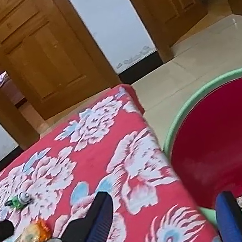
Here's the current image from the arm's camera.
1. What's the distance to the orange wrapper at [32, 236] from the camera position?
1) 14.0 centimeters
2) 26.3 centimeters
2
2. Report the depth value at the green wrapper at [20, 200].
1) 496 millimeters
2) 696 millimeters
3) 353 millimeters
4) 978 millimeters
3
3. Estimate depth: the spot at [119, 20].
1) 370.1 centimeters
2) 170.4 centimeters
2
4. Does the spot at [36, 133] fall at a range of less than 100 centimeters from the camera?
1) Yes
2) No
2
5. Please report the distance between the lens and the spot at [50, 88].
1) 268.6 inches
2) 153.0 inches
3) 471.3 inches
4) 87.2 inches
4
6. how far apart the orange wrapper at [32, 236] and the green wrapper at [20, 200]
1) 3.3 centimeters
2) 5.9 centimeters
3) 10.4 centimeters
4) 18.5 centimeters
3
